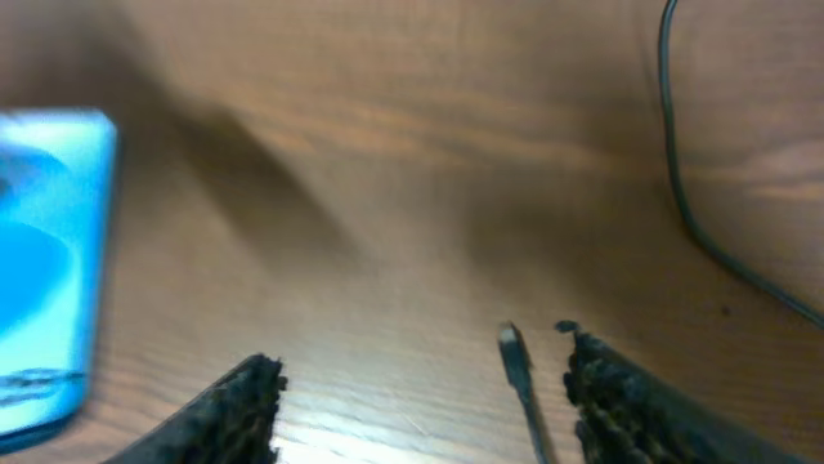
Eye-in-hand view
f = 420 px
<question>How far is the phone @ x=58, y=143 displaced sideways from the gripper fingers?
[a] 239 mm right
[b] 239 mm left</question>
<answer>b</answer>
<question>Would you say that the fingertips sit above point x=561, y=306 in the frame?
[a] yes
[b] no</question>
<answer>b</answer>
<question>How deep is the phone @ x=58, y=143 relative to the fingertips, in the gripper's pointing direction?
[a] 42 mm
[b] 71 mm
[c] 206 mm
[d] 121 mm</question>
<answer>c</answer>
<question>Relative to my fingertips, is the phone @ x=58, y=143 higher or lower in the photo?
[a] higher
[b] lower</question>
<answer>a</answer>
